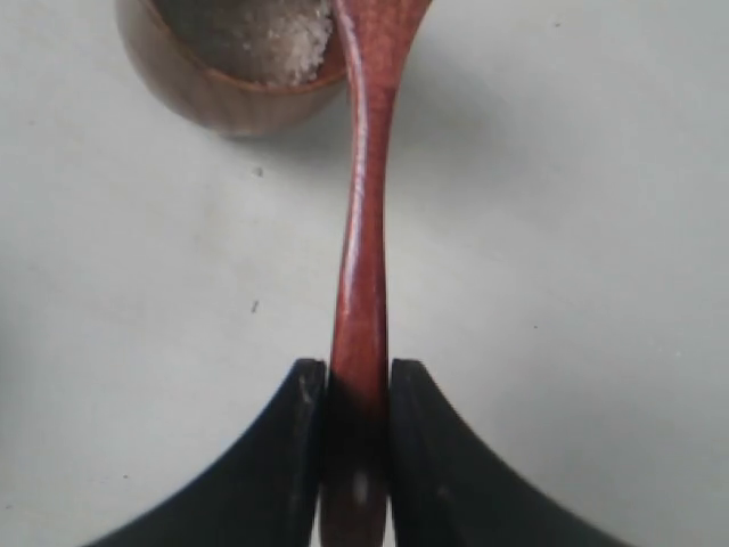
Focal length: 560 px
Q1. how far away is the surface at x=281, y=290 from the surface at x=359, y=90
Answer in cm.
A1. approximately 11.9cm

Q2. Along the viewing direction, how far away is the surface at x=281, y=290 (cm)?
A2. approximately 22.3cm

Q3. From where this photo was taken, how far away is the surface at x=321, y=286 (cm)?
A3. approximately 22.8cm

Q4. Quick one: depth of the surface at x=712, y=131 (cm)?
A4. approximately 29.8cm

